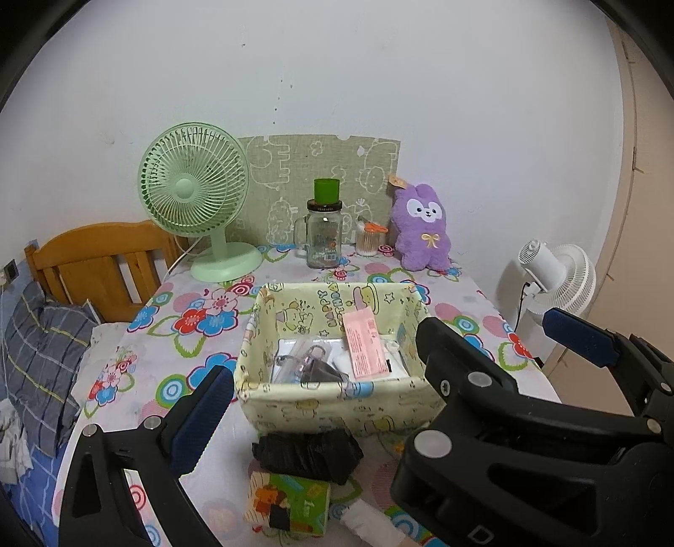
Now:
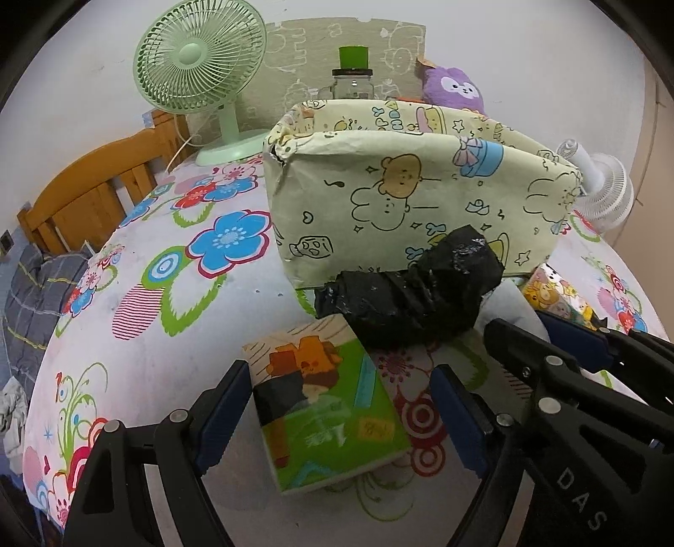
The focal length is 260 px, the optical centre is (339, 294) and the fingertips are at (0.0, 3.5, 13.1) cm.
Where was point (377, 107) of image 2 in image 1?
[322, 291]
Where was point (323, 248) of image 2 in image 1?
[270, 425]
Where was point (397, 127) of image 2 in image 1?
[337, 304]
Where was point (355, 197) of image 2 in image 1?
[284, 410]
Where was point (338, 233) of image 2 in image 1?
[277, 421]
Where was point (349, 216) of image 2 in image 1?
[281, 416]
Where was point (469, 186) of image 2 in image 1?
[353, 402]
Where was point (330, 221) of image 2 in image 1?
[272, 418]
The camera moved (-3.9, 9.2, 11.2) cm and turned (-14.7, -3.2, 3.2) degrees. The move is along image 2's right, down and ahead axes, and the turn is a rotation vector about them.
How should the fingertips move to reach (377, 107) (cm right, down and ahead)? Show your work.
Same point in image 1: (322, 291)
Lens distortion: too large to triangulate
Estimated depth ≈ 19.5 cm
Right of the camera ≈ 3.5 cm
Down from the camera ≈ -17.5 cm
From the fingertips = (right, down, depth) − fingertips = (3.5, -17.5, 19.5) − (0.0, 3.5, 13.1) = (3.5, -21.0, 6.4) cm
Between the fingers? no
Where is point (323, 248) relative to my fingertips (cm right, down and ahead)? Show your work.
Same point in image 1: (270, 425)
Lens distortion: too large to triangulate
Estimated depth ≈ 13.5 cm
Right of the camera = (x − centre x) × depth / focal length = (323 − 339) × 13.5 / 260 = -0.8 cm
Down from the camera = (y − centre y) × depth / focal length = (248 − 294) × 13.5 / 260 = -2.4 cm
From the fingertips = (right, down, depth) − fingertips = (-0.8, -2.4, 13.5) − (0.0, 3.5, 13.1) = (-0.8, -5.9, 0.4) cm
Between the fingers? no
